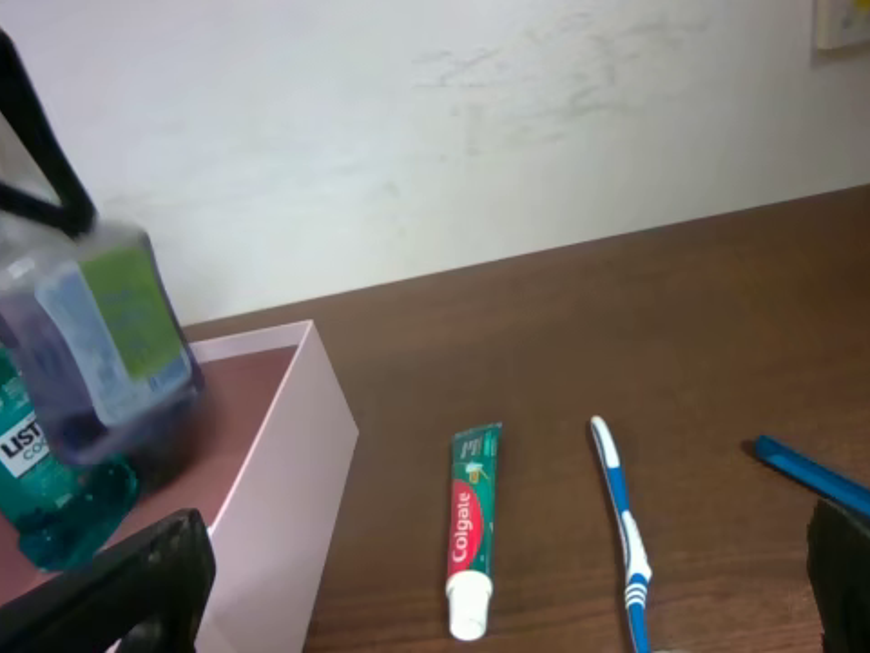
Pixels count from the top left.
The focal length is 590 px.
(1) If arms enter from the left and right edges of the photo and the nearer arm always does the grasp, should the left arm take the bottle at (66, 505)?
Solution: yes
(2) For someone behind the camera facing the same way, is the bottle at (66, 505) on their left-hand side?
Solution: yes
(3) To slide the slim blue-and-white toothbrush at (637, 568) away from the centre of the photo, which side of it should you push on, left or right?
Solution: left
